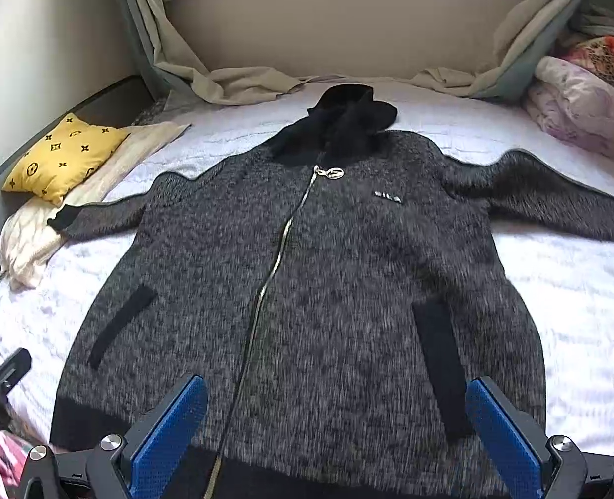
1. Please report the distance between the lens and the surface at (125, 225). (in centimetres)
48.0 cm
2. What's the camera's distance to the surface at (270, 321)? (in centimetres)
28.0 cm
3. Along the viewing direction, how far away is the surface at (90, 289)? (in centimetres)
38.8 cm
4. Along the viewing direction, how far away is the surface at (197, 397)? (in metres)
0.100 m
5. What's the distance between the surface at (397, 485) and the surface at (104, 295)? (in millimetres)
400 mm
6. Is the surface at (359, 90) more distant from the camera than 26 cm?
yes
